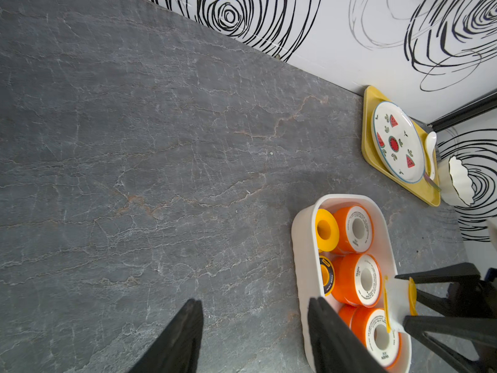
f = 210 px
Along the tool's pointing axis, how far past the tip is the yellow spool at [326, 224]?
Roughly 19.7 cm
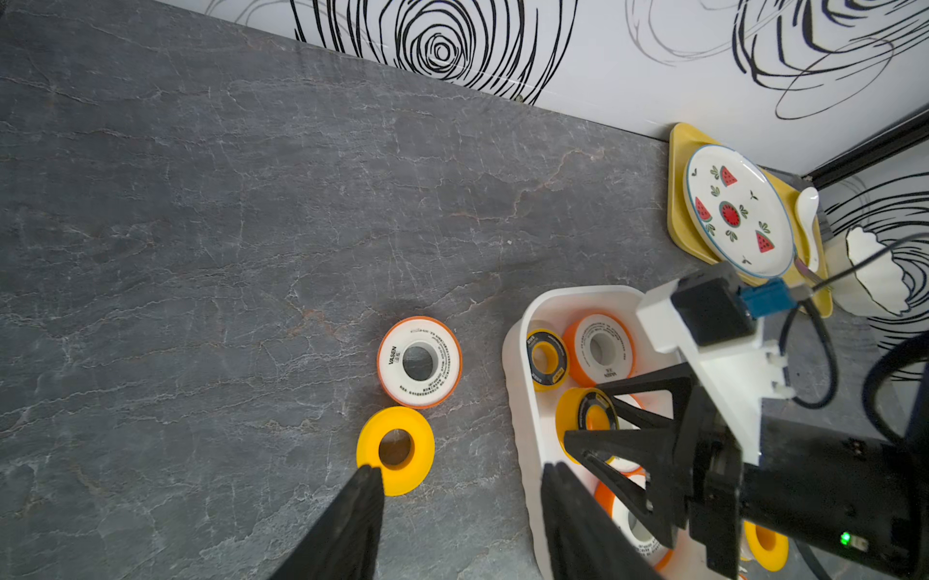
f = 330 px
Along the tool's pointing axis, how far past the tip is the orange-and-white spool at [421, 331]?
Roughly 17.2 cm
